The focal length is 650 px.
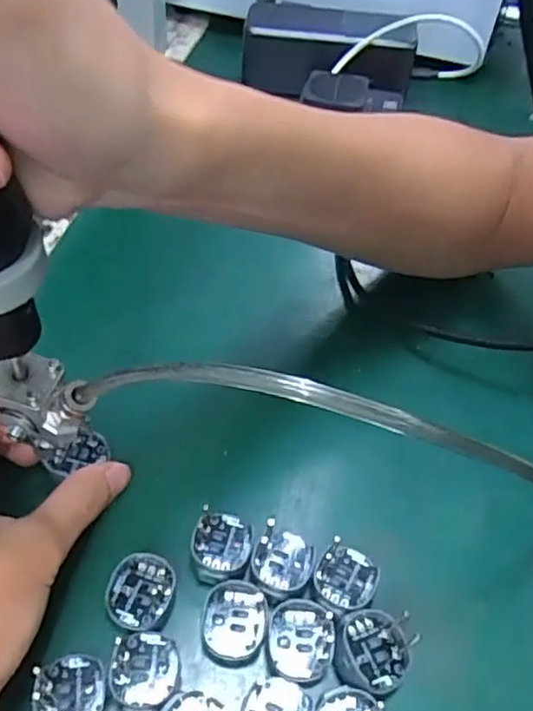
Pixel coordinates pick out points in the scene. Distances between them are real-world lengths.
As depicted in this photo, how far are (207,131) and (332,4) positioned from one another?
1.316ft

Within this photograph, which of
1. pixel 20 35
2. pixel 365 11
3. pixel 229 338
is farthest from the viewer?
pixel 365 11

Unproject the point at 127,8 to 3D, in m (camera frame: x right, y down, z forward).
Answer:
(-0.113, -0.282, 0.529)

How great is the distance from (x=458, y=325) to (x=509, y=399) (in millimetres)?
54

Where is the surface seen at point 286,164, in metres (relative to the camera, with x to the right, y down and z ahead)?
(0.007, -0.063, 0.214)

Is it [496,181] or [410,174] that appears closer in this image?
[410,174]

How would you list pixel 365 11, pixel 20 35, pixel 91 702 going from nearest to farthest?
1. pixel 20 35
2. pixel 91 702
3. pixel 365 11

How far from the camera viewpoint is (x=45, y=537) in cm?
23.4

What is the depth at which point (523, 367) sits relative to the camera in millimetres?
339

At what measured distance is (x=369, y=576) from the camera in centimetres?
26.1

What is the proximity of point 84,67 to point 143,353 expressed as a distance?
0.765 feet

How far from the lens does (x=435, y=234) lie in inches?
11.46

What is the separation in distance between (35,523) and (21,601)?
33 millimetres

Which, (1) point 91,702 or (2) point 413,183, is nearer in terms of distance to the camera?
(1) point 91,702

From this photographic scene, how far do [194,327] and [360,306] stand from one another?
9.7 centimetres

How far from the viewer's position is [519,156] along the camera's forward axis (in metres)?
0.32

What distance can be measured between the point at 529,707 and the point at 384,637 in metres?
0.06

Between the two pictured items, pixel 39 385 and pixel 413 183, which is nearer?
pixel 39 385

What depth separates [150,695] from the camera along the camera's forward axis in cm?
22.8

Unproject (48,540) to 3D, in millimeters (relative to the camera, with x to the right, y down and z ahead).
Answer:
(-80, 68, 234)

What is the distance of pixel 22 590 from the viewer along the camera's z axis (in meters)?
0.21

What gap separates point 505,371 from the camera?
0.34 m

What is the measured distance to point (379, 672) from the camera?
0.24 m
